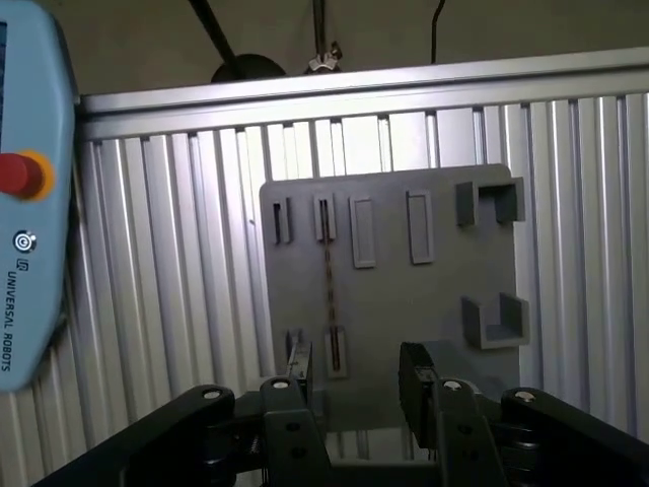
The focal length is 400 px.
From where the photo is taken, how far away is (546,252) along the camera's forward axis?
0.336 meters

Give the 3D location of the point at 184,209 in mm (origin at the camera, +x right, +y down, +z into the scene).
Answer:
(-118, -32, 334)

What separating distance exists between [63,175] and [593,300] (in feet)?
1.434

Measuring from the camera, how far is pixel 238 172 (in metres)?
0.332

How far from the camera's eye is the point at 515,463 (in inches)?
4.03

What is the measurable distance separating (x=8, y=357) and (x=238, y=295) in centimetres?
18.1

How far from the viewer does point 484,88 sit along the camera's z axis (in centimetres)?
32.8

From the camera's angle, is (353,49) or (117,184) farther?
(353,49)

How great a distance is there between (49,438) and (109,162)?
0.809ft

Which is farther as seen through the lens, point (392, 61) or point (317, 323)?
point (392, 61)

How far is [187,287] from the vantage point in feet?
1.114

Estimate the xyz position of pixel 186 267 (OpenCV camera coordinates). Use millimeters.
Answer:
(-117, 16, 338)

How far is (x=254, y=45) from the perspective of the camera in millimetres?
1080

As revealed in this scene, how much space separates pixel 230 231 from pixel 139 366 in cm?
14.1

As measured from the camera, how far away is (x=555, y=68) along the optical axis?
32.6 cm

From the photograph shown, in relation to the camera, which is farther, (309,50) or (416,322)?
(309,50)

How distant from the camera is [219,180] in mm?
333
